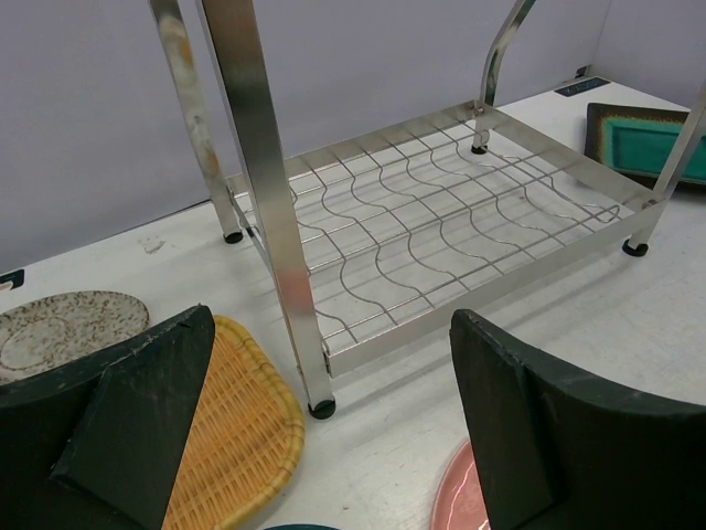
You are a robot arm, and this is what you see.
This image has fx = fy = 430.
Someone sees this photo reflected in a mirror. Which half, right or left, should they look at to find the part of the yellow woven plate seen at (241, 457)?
right
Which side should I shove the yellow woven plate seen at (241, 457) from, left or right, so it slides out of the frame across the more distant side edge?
left
